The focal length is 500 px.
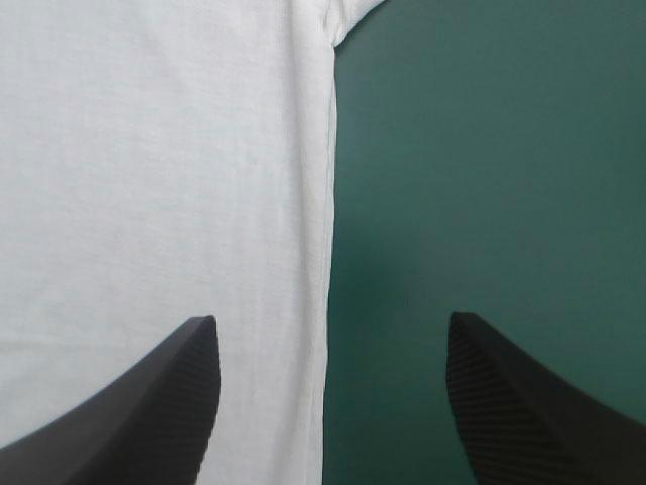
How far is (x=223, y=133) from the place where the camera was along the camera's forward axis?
26.2 cm

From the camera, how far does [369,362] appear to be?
0.26 m

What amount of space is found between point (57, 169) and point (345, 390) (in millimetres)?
189

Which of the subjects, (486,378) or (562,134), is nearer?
(486,378)

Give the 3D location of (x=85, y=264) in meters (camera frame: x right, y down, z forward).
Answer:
(-0.120, 0.023, 0.256)

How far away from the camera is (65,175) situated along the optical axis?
261mm

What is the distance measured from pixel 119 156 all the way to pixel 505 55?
0.686 feet

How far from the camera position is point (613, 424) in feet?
0.24

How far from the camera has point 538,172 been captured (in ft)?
0.86

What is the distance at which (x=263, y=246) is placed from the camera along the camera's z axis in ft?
0.84

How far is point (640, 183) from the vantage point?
0.26m

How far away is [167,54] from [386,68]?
0.12 metres

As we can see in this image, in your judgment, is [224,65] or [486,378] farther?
[224,65]

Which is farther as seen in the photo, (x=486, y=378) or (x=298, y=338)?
(x=298, y=338)

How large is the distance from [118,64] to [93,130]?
0.04m

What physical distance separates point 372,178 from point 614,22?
0.15m

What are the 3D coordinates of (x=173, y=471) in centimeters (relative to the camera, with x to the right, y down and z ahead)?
(-2.7, 4.6, 9.2)

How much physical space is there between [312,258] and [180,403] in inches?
6.37

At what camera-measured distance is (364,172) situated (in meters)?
0.26

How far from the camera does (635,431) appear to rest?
2.78 inches

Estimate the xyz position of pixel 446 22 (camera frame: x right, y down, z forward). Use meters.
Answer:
(0.066, -0.104, 0.265)
